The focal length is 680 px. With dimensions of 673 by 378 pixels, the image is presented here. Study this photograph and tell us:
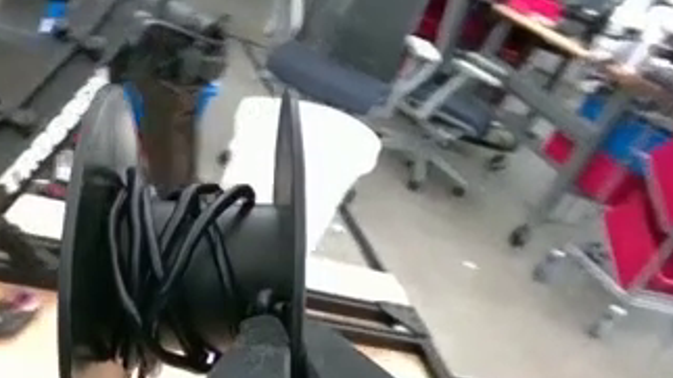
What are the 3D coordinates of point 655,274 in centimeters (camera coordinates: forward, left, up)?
(313.5, -134.8, -37.6)

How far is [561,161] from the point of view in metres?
3.811

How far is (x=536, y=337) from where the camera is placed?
2892 mm

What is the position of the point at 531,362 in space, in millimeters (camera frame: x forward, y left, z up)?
(2709, -736, -670)

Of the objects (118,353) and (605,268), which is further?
(605,268)

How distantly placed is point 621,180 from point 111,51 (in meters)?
3.366

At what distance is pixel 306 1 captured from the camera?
3.237 m

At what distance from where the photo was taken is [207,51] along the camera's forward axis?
0.467 metres

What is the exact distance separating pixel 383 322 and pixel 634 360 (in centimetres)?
259.3

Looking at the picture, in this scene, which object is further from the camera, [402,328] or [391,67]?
[391,67]

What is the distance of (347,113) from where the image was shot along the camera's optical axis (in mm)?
2903

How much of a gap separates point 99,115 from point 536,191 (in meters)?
4.538

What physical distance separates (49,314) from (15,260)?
67mm

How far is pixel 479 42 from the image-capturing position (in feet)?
14.214

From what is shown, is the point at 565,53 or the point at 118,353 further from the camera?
the point at 565,53

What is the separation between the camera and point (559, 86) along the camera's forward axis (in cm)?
406.4

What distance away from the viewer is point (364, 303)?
3.040ft

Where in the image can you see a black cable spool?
(180, 257)
